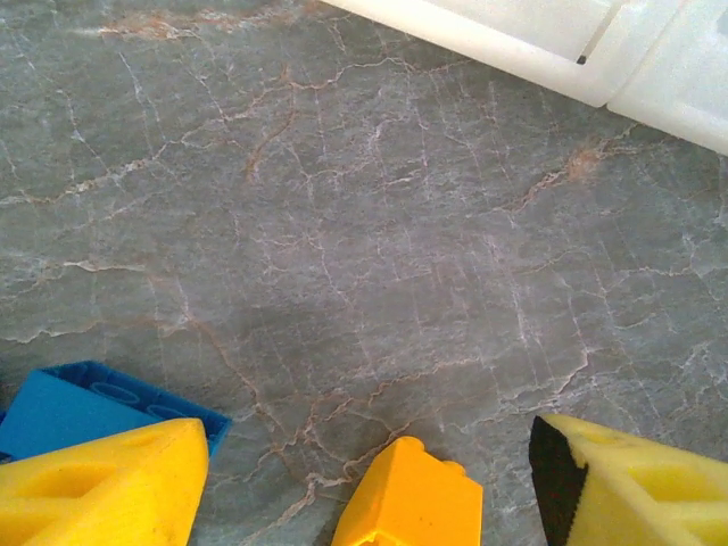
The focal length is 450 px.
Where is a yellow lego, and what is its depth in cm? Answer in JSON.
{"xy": [410, 501], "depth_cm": 12.3}
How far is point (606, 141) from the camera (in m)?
0.174
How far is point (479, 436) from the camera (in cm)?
15.2
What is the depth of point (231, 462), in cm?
13.9
